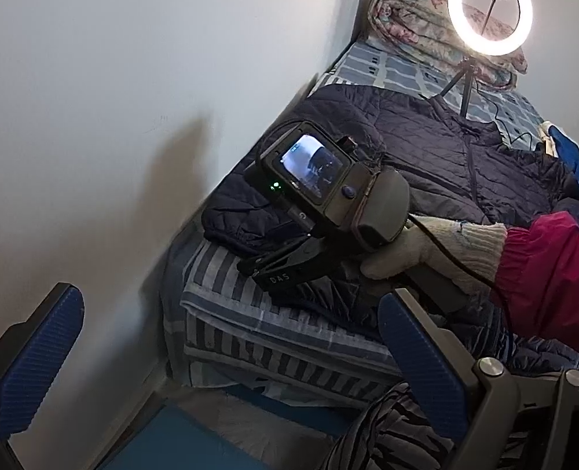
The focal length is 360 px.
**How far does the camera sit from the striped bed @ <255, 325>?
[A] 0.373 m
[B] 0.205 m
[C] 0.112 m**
A

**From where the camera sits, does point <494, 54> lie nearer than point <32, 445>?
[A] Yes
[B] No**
B

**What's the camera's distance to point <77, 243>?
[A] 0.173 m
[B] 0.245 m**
B

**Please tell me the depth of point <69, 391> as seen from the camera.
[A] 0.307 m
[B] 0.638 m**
A

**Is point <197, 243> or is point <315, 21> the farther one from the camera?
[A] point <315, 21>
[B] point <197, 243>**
A

